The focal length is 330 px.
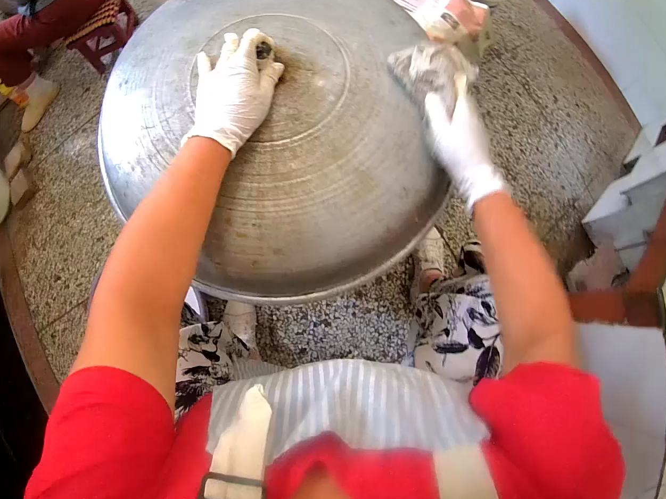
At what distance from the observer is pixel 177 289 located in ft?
0.81

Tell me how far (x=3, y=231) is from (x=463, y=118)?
151.1cm

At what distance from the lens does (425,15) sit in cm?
60.8

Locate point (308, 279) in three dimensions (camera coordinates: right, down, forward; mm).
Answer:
(-26, 33, 363)

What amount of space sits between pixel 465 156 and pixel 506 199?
6.2 centimetres

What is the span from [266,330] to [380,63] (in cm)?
71.1

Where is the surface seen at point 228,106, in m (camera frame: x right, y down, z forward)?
(-0.101, -0.144, 0.295)

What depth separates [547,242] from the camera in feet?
3.18

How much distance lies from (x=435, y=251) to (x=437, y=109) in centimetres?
53.6

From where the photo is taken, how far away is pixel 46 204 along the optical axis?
84.0 centimetres

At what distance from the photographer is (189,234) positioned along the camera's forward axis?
256 mm

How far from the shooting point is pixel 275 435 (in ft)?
0.67

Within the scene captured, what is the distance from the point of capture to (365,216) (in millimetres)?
349

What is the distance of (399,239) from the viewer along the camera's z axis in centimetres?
38.4

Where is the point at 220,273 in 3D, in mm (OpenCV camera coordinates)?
(-127, 29, 359)

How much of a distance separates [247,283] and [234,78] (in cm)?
22.8

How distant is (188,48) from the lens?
34.1cm
